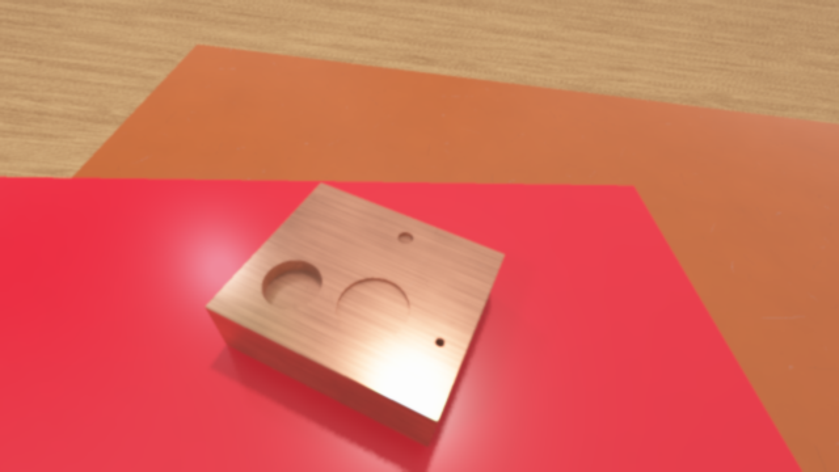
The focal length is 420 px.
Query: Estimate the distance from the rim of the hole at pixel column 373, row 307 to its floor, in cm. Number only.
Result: 0.3
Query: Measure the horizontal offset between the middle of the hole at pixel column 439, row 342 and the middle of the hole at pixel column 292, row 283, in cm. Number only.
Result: 10.1
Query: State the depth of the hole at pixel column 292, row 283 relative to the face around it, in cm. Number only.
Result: 1.1
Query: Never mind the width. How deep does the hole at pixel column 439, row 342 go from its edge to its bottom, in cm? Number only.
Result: 1.0
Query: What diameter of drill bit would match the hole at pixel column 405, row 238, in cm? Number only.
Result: 1.1
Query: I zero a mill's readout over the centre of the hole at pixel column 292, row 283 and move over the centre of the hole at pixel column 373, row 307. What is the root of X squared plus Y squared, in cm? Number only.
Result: 5.5
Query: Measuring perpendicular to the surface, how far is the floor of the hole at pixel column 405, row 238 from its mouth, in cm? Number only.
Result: 0.4
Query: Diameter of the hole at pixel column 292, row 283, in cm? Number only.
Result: 3.8
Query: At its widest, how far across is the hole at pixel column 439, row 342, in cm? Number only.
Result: 0.7
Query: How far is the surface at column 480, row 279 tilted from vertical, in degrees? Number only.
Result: 90
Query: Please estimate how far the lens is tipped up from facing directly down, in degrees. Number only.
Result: 41
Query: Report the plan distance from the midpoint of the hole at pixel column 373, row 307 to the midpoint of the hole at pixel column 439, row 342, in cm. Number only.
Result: 4.7
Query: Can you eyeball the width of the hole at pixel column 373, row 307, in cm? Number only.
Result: 4.6
